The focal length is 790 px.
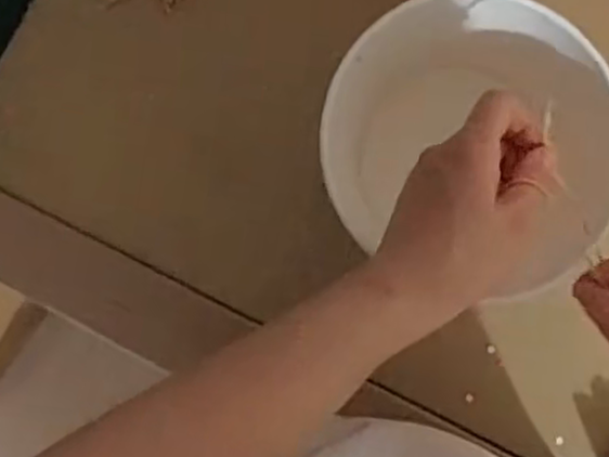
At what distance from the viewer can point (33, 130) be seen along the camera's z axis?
1.857ft

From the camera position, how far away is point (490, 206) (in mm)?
356

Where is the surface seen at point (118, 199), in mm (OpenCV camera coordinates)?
(-129, -22, 564)

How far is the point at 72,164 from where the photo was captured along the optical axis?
565 millimetres

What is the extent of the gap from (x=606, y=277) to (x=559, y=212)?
0.147 feet

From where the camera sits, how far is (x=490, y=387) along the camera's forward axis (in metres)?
0.549

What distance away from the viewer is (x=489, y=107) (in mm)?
376

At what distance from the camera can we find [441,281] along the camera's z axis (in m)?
0.356

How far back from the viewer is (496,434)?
1.800 ft

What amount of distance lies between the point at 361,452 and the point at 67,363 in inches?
41.80

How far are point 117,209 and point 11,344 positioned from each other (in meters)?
0.757

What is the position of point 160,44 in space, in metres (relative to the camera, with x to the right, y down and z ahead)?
(-0.100, -0.130, 0.551)

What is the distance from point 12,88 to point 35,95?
16mm

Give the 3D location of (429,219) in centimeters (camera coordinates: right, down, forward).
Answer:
(5.8, -0.5, 36.5)

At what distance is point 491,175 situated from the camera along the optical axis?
1.173 feet

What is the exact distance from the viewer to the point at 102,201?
56.5 centimetres
